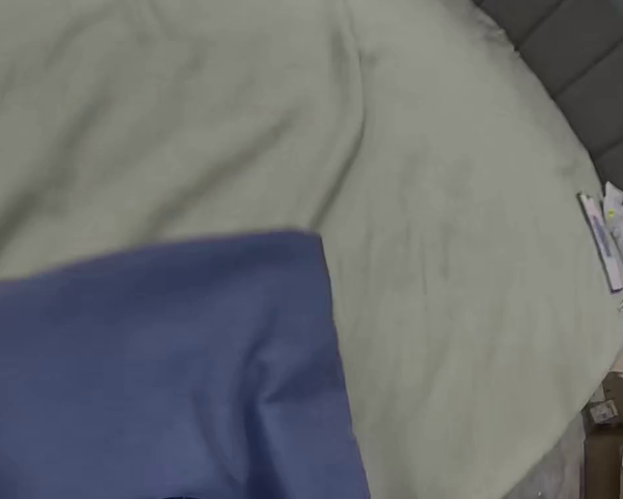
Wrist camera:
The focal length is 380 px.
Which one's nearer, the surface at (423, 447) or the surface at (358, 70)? the surface at (423, 447)
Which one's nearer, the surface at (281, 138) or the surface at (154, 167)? the surface at (154, 167)
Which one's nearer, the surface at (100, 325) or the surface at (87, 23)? the surface at (100, 325)
